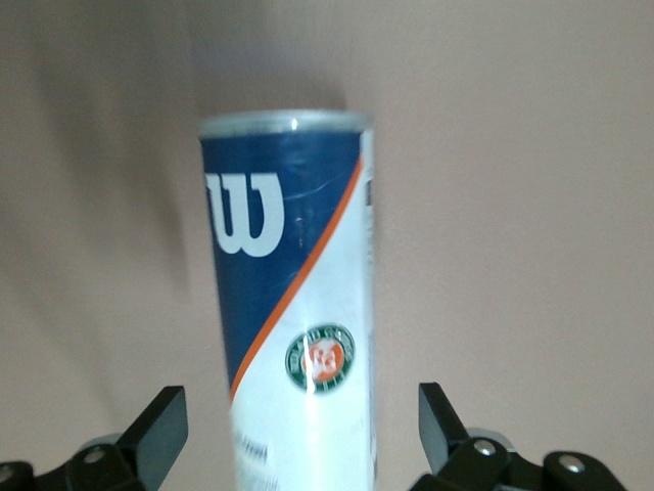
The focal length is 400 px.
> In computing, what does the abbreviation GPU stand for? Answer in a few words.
Graphics processing unit
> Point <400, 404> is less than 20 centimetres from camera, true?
No.
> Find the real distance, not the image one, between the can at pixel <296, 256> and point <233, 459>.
About 17.8 centimetres.
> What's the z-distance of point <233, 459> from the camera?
About 24.9 centimetres.
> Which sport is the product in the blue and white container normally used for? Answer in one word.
Tennis
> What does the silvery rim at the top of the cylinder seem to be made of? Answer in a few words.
Shiny metal
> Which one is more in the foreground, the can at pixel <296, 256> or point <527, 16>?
The can at pixel <296, 256>.
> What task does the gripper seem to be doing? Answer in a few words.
Reaching to grasp a container
